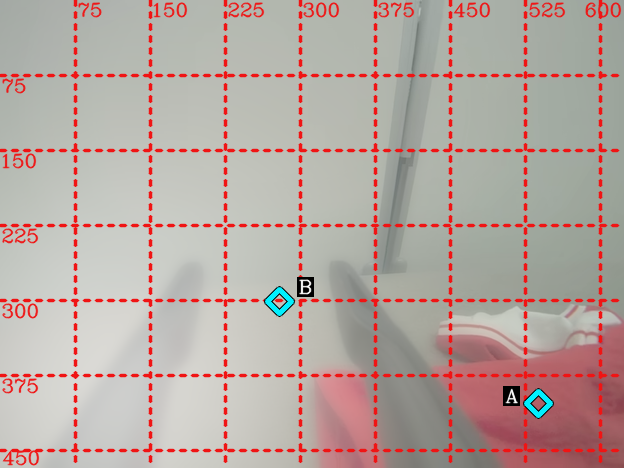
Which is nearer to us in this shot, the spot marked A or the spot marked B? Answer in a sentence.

Looking at the spot marked A and the spot marked B, the camera sits closer to the spot marked A.

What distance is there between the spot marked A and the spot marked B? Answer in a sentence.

distance from the spot marked A to the spot marked B is roughly 27.5 centimetres

